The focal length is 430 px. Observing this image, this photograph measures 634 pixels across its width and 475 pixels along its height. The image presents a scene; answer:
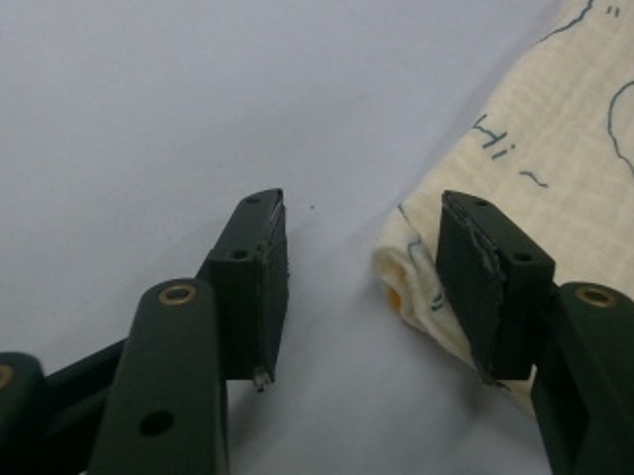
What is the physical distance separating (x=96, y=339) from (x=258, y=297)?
0.05 meters

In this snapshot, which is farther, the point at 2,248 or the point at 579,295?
the point at 2,248

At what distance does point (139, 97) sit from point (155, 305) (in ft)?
0.29

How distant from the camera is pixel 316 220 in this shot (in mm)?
118

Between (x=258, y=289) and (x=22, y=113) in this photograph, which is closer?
(x=258, y=289)

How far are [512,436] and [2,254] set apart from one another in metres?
0.13

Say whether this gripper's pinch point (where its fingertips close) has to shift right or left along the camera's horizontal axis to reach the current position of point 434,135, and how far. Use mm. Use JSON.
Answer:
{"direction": "right", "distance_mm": 23}

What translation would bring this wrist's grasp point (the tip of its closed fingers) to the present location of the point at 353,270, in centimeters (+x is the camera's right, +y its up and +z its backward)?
(-0.5, -0.6, -0.1)

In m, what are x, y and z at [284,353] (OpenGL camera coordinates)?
(-0.008, -0.027, -0.101)

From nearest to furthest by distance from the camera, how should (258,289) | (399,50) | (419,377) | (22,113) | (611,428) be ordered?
(611,428), (258,289), (419,377), (22,113), (399,50)

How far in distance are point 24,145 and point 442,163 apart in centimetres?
11.7

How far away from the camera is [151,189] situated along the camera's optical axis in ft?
0.40

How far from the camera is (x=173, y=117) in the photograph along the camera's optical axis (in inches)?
5.23

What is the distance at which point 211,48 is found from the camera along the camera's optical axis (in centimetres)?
14.8

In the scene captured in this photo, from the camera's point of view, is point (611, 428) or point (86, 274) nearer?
point (611, 428)

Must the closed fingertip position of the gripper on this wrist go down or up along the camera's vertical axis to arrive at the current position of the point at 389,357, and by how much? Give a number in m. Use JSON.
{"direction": "down", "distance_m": 0.026}

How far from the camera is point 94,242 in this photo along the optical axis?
0.11m

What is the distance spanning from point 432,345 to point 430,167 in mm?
54

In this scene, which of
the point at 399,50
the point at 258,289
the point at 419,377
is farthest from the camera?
the point at 399,50

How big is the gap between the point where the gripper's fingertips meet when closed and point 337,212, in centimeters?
1.5

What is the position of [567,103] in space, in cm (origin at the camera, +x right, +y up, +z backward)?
(7.7, 4.1, -12.8)

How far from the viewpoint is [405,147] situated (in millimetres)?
132

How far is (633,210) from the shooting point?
0.370ft

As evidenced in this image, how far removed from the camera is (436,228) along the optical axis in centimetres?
10.5

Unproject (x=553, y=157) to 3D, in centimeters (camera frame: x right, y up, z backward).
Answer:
(6.7, 2.3, -11.9)

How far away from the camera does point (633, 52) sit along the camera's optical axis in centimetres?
14.2

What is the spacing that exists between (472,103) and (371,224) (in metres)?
0.06
